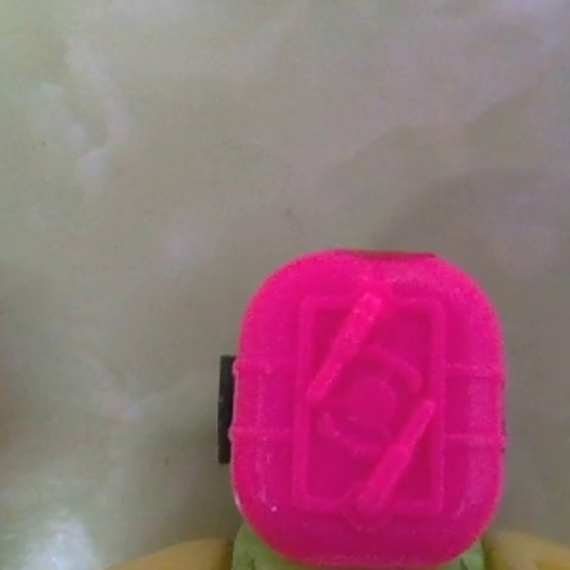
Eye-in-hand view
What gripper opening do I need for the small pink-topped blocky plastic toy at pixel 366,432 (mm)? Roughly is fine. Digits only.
25

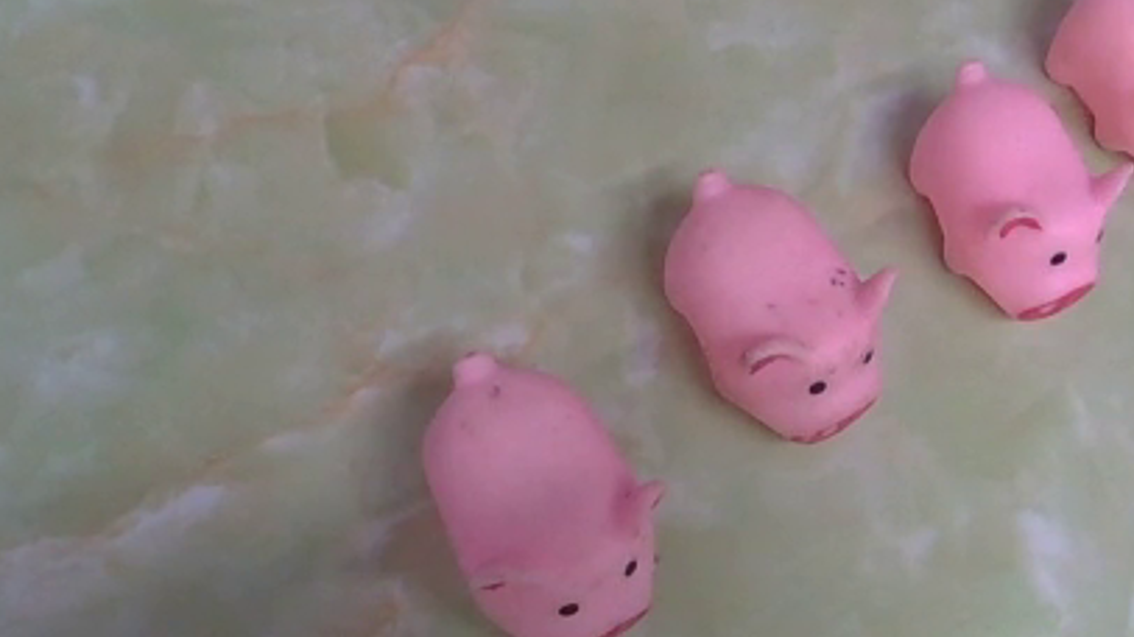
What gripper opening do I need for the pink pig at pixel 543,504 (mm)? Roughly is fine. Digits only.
30

